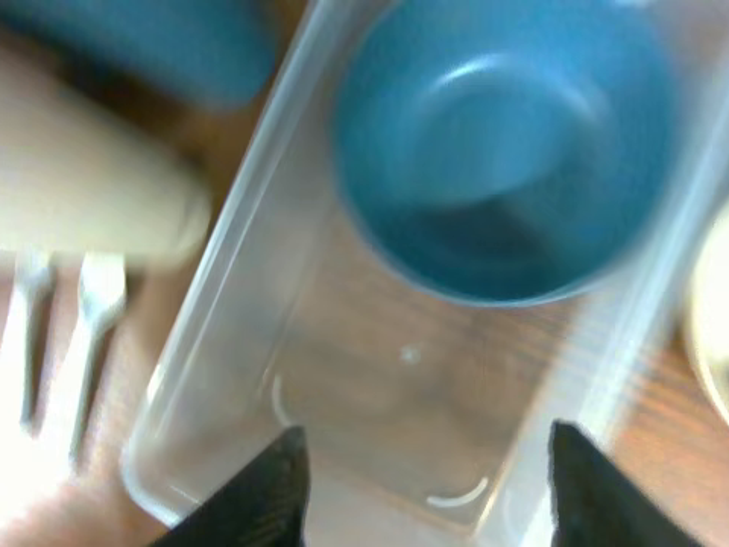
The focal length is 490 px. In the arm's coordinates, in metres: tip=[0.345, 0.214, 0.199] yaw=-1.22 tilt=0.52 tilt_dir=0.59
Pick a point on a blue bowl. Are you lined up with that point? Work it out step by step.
Blue bowl: pixel (506, 101)
Spot straight below the gripper: (463, 354)
Error right in the picture ≈ 0.027 m
Error up in the picture ≈ 0.154 m
Picture right, in the arm's axes = (cos(yaw), sin(yaw)) = (cos(-1.22), sin(-1.22)) = (0.344, -0.939)
Picture up, in the arm's axes = (-sin(yaw), cos(yaw)) = (0.939, 0.344)
Move = error right * picture right + error up * picture up = 0.027 * (0.344, -0.939) + 0.154 * (0.939, 0.344) = (0.154, 0.028) m
New position = tip + move = (0.345, 0.214) + (0.154, 0.028) = (0.499, 0.242) m
Length of the move = sqrt(0.154^2 + 0.028^2) = 0.157 m
Lined up (within 0.02 m)? 0.157 >= 0.02, so no
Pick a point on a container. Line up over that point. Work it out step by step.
Container: pixel (426, 385)
Spot straight below the gripper: (463, 354)
Error right in the picture ≈ -0.023 m
Error up in the picture ≈ -0.019 m
Picture right, in the arm's axes = (cos(yaw), sin(yaw)) = (cos(-1.22), sin(-1.22)) = (0.344, -0.939)
Picture up, in the arm's axes = (-sin(yaw), cos(yaw)) = (0.939, 0.344)
Move = error right * picture right + error up * picture up = -0.023 * (0.344, -0.939) + (-0.019) * (0.939, 0.344) = (-0.026, 0.015) m
New position = tip + move = (0.345, 0.214) + (-0.026, 0.015) = (0.319, 0.229) m
Length of the move = sqrt((-0.026)^2 + 0.015^2) = 0.030 m
Lined up before the move (within 0.02 m)? 0.030 >= 0.02, so no
